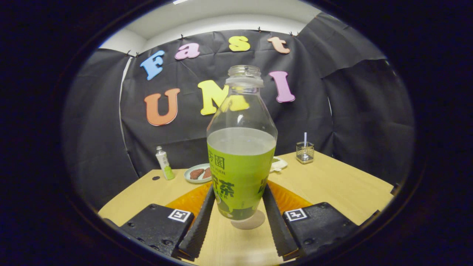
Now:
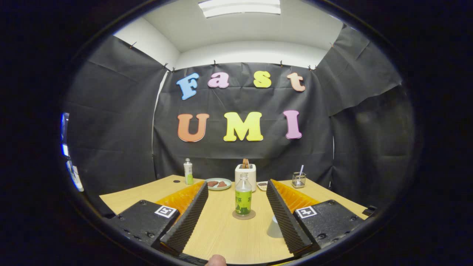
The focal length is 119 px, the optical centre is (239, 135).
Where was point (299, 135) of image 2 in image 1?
[292, 97]
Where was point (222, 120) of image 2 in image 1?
[196, 91]
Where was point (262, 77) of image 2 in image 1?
[239, 41]
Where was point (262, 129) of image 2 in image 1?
[246, 96]
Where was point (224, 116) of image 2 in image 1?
[198, 86]
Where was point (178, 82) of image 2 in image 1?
[142, 64]
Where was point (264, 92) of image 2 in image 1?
[243, 55]
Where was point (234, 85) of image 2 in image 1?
[206, 53]
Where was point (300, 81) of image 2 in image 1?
[284, 44]
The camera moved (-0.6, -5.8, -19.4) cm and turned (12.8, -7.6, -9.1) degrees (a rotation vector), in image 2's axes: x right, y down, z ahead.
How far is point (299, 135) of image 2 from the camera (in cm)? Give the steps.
Match in image 1: (292, 97)
Lens distortion: too large to triangulate
Depth by eye ≈ 96.0 cm
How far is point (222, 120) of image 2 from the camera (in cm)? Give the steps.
Match in image 1: (196, 91)
Lens distortion: too large to triangulate
Depth by eye ≈ 100.2 cm
